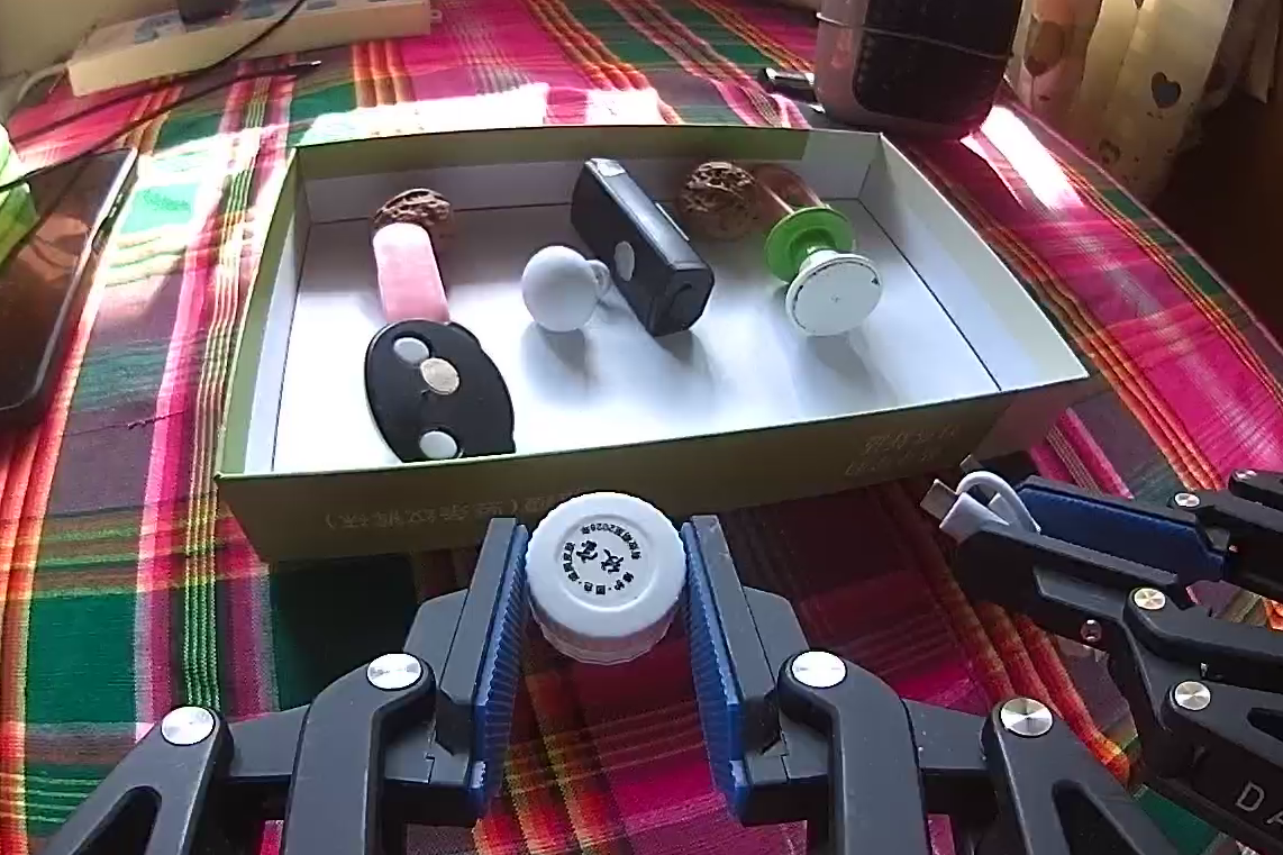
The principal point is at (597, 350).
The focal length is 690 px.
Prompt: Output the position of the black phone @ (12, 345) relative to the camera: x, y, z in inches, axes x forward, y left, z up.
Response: (7.1, 8.2, 0.2)

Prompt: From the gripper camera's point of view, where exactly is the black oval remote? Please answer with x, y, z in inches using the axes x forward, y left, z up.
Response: (6.6, 1.6, -0.3)

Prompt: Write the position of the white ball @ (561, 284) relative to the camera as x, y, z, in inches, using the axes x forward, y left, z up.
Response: (8.0, 0.5, 0.9)

